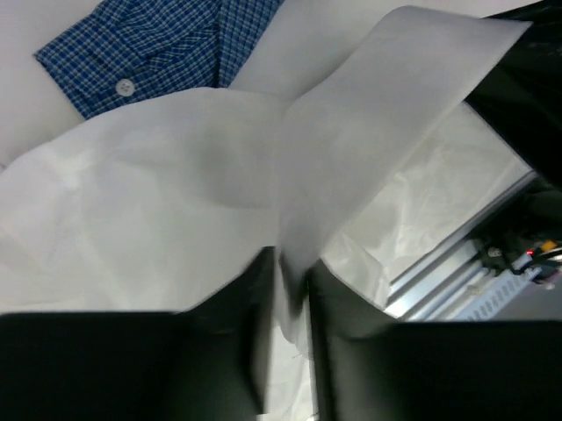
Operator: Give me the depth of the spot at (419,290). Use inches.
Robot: approx. 15.3 in
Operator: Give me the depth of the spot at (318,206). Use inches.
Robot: approx. 4.8 in
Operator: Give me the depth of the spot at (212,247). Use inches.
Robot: approx. 11.5 in
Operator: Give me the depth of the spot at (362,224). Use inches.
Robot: approx. 13.2 in
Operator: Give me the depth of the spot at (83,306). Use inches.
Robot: approx. 10.4 in
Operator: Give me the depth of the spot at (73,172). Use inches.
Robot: approx. 9.6 in
